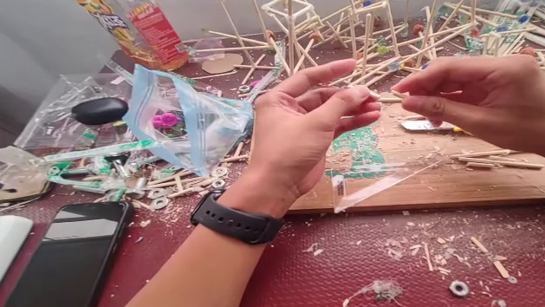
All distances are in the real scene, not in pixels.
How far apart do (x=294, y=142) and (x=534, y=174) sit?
232mm

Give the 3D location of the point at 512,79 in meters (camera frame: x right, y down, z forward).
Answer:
(0.153, -0.064, 0.156)

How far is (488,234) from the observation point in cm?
20.1

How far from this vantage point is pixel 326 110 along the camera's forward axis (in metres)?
0.196

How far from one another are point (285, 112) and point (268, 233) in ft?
0.393

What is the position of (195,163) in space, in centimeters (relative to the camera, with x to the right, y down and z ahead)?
(-7.9, 1.7, 31.8)

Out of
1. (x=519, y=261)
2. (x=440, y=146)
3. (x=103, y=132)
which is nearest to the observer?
(x=519, y=261)

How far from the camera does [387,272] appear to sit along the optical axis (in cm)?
20.3

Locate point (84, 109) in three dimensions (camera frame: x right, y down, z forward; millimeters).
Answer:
(-230, -69, 417)

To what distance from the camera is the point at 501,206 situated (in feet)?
0.709

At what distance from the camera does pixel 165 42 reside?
0.486 meters

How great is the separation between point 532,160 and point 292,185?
0.239m

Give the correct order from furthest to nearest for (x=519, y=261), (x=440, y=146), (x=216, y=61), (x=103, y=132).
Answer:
(x=216, y=61) > (x=103, y=132) > (x=440, y=146) > (x=519, y=261)

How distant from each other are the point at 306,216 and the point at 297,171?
0.310 feet

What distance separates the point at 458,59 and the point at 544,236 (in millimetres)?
211

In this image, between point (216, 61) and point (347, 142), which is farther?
point (216, 61)

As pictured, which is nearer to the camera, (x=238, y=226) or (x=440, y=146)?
(x=238, y=226)

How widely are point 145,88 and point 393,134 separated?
0.286 meters

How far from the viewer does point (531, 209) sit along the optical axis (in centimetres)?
20.7

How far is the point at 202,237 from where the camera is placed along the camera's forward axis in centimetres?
18.9

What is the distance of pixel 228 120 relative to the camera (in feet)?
1.128

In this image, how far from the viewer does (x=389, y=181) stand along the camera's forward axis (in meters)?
0.245

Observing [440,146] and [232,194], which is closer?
[232,194]
